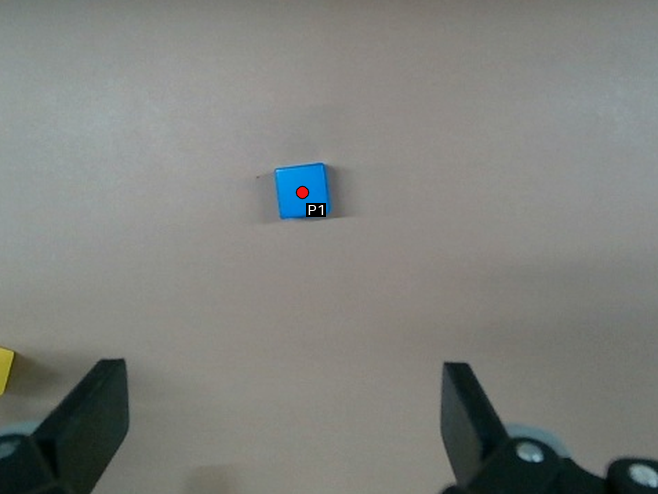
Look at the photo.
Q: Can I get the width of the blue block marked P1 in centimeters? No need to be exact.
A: 5 centimeters
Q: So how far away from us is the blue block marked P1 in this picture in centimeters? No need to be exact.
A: 52 centimeters
